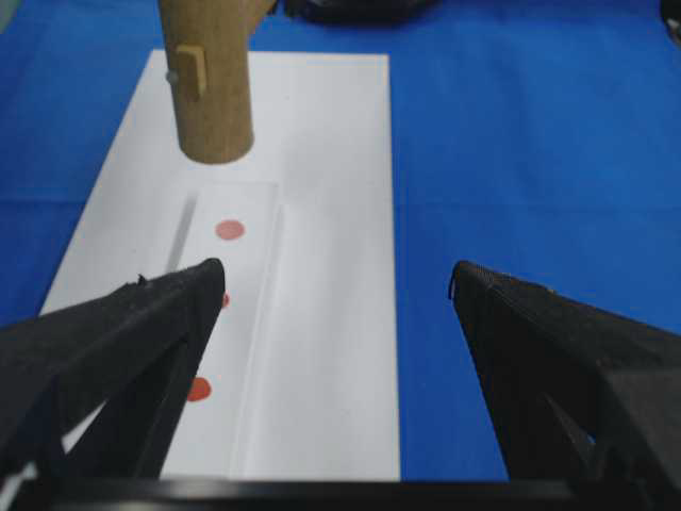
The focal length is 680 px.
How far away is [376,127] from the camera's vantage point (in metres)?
0.51

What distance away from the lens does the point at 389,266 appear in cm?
41.1

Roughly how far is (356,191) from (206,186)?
0.10m

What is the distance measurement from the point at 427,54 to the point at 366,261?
0.835 feet

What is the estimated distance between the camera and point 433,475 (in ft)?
1.05

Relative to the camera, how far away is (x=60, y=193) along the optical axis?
1.503 ft

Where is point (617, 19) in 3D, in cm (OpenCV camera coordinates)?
(27.3, -21.9, 63.4)

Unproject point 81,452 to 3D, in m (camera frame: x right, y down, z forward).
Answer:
(-0.046, 0.037, 0.125)

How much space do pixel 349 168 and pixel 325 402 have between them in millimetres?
189

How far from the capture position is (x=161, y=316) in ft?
0.41

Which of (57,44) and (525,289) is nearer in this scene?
(525,289)

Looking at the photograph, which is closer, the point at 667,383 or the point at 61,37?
the point at 667,383

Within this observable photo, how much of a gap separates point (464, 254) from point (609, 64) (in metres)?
0.28

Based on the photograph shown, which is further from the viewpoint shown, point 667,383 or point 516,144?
point 516,144

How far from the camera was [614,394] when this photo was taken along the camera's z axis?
8.8cm

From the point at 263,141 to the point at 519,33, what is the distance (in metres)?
0.28

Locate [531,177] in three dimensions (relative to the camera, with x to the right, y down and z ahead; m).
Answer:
(0.142, -0.053, 0.474)

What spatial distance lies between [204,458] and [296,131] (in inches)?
10.55

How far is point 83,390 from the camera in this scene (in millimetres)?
97

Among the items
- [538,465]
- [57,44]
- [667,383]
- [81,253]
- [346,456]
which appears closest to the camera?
[667,383]

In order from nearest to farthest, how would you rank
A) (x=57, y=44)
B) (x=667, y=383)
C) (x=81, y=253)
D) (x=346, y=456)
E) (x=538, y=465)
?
(x=667, y=383) → (x=538, y=465) → (x=346, y=456) → (x=81, y=253) → (x=57, y=44)

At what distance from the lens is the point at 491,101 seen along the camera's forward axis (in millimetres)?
538

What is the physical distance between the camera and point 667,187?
467 mm
